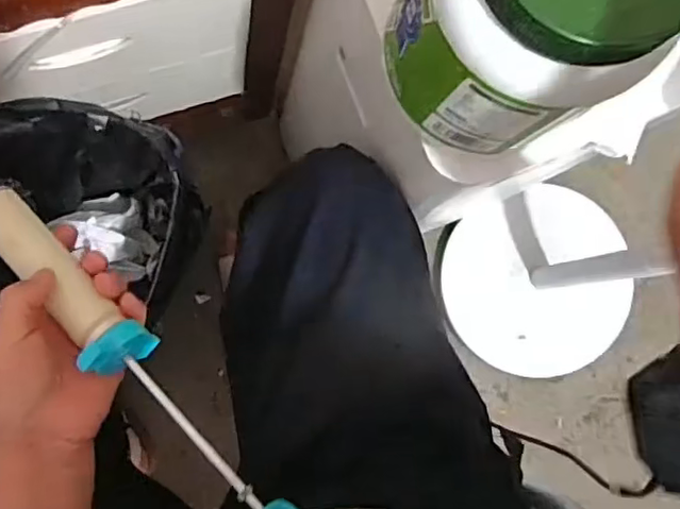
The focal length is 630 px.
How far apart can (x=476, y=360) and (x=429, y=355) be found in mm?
492

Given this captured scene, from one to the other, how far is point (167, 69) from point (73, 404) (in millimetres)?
501

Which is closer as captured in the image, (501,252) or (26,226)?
(26,226)

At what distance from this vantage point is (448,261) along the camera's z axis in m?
0.97

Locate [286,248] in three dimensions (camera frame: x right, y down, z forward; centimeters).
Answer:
(-4.5, -0.4, 51.3)

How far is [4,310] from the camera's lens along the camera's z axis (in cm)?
34.9

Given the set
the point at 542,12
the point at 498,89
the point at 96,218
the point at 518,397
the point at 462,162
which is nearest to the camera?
the point at 542,12

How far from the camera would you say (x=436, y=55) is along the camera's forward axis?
386mm

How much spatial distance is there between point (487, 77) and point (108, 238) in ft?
1.86

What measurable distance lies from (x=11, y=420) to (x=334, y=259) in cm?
26.6

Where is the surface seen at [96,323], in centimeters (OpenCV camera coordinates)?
(-15.5, 4.4, 38.1)

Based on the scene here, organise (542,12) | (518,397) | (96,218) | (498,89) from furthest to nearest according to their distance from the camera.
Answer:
(518,397), (96,218), (498,89), (542,12)

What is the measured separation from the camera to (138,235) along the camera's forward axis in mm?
831

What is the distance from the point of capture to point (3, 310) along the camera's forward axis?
1.145 ft

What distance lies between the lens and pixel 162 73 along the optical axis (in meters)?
0.75

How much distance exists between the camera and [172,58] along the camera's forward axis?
74.5 cm

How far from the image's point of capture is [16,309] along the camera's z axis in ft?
1.15

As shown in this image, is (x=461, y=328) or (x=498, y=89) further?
(x=461, y=328)

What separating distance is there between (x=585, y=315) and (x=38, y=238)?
0.76 meters

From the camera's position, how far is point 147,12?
699mm

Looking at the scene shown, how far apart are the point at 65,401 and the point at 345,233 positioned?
246 millimetres

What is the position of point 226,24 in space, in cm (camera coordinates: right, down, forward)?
(-13.5, -26.2, 74.0)

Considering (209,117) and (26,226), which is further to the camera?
(209,117)
